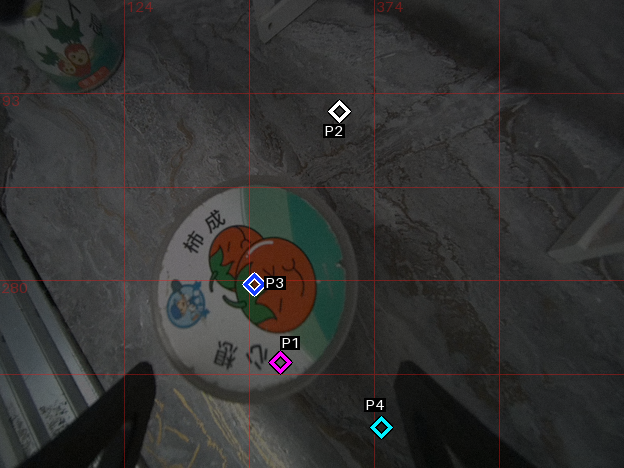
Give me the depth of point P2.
9.2 inches.
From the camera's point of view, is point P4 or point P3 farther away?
Point P4.
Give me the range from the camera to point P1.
3.7 inches.
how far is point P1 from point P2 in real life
8.0 inches.
